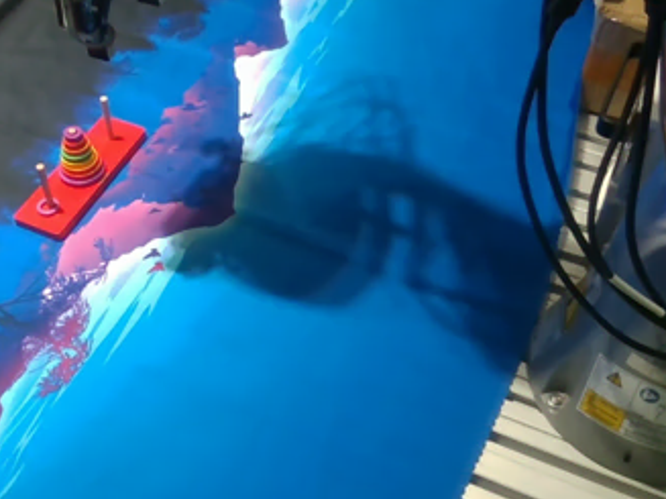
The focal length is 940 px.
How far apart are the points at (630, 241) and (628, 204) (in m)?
0.030
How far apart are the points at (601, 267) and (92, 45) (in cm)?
45.0
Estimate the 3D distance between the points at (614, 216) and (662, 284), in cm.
6.7
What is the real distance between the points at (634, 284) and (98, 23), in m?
0.468
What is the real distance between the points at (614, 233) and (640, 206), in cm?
2.8
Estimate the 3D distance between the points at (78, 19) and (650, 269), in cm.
47.8
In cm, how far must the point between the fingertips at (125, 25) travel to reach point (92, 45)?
5.9
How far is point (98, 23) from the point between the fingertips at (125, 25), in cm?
6.8
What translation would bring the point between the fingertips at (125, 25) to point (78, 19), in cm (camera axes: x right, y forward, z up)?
-2.6, -8.9, -1.4
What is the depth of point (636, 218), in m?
0.693
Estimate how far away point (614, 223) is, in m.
0.710
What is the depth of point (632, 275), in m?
0.685
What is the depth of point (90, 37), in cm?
79.2
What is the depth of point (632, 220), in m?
0.695
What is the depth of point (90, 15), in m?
0.776
